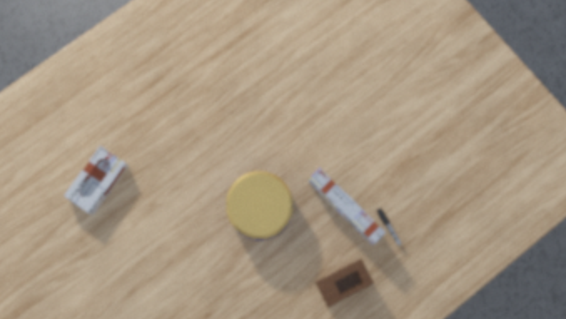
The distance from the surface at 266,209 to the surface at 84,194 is 239 millimeters.
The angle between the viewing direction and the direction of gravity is 10°.
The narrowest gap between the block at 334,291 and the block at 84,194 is 285 millimeters.
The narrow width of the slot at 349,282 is 17 millimeters.
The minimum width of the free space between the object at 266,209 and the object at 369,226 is 28 millimeters.
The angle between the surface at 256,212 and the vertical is 90°.
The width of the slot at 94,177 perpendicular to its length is 21 millimeters.
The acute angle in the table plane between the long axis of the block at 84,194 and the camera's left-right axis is 57°.
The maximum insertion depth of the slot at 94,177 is 12 millimeters.
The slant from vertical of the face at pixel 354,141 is 90°.
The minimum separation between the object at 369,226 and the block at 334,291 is 25 millimeters.
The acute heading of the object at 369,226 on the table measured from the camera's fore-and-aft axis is 45°.
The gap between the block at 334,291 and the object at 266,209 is 74 millimeters.
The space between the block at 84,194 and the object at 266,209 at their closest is 140 millimeters.
